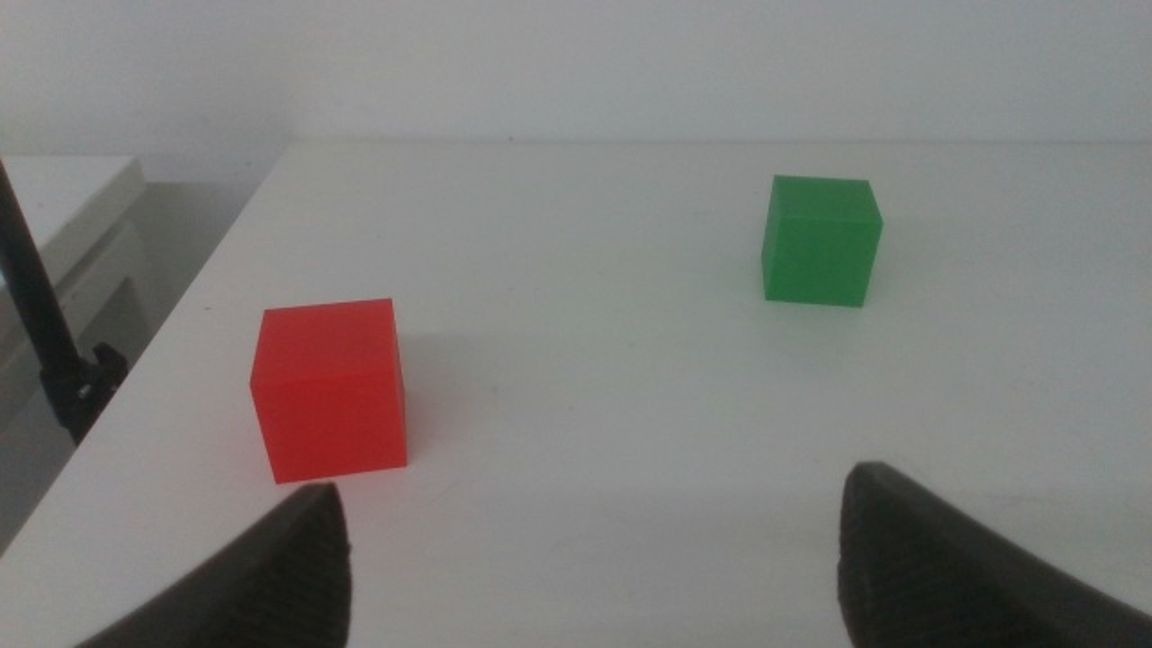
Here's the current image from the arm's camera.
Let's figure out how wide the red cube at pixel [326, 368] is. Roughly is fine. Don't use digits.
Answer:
Two inches
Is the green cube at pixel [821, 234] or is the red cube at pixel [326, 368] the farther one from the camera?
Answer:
The green cube
